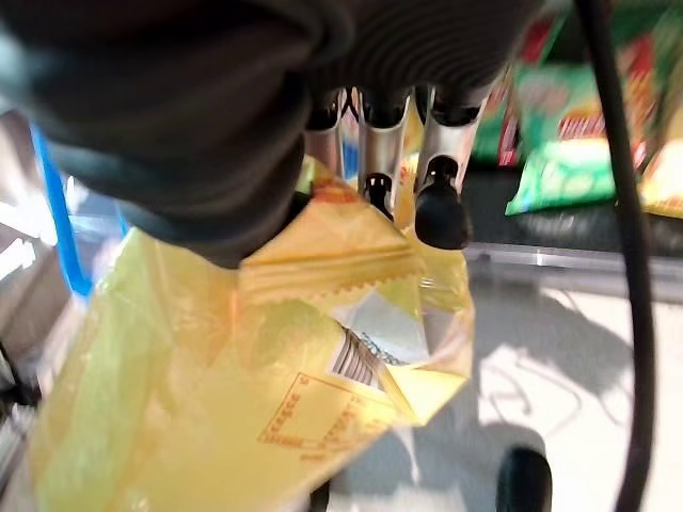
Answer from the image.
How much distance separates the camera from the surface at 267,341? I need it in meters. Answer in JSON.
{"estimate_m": 0.107}

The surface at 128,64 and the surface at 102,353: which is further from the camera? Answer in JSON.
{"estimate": "surface at 102,353"}

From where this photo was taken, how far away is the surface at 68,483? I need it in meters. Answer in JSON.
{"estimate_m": 0.122}

